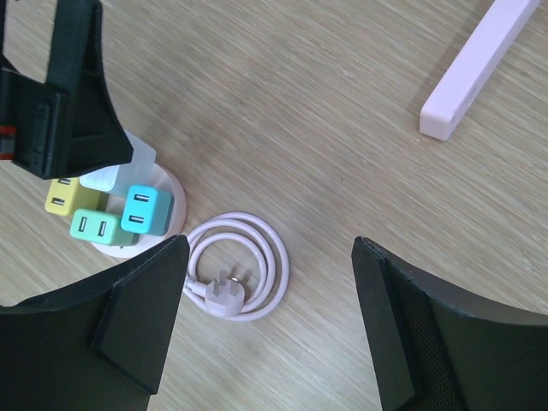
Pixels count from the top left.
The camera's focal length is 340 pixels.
Does the gripper lie to the left of the pink power strip? Write 1 for yes and 0 for no.
1
For the pink power strip, the stationary target, which direction must the teal plug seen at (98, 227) be moved horizontally in the image?
Right
Against the pink power strip, is the teal plug down or up in the picture?
Down
Moving the gripper 0.03 meters ahead, are its fingertips left short of the teal plug? Write 1 for yes and 0 for no.
1
In the direction the gripper is pointing, would moving 0.17 meters take the fingertips beyond the pink power strip? Write 1 for yes and 0 for no.
0
